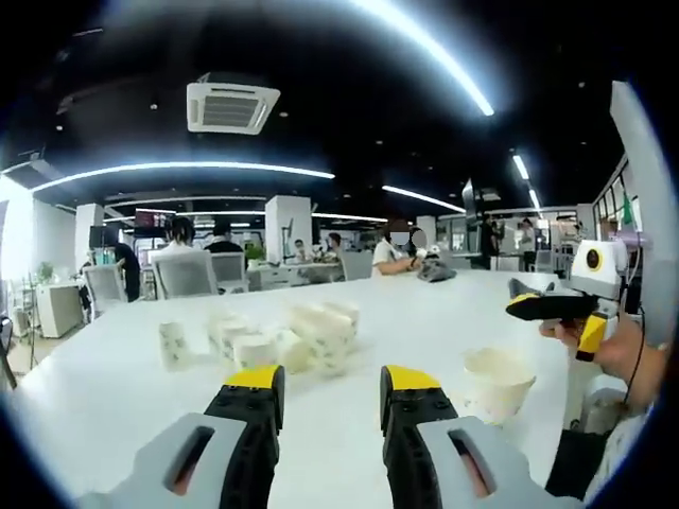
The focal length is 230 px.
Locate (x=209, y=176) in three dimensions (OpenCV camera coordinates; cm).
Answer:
(-253.2, -176.2, 367.3)

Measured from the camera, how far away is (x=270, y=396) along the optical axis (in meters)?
0.076

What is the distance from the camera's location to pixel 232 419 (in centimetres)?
5.7

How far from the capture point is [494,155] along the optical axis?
9.197 feet

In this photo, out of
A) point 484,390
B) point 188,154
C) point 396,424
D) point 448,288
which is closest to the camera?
point 396,424

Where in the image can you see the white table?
(94, 403)

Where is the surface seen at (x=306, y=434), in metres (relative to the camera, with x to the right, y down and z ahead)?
(-0.032, 0.172, 0.181)

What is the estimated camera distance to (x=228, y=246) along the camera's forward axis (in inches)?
81.91

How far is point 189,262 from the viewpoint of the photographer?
3.691 feet

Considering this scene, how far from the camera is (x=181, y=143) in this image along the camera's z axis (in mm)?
2384

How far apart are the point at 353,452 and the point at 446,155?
404.9cm

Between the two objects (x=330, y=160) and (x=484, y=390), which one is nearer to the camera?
(x=484, y=390)

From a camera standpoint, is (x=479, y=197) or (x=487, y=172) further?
(x=487, y=172)

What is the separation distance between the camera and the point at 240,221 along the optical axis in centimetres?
516.8

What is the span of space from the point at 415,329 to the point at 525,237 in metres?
5.393

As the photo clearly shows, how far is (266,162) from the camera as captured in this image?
136.50 inches

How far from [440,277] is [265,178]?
13.252 ft

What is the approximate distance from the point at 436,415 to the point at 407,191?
5183mm

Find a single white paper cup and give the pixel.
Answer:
[497, 380]
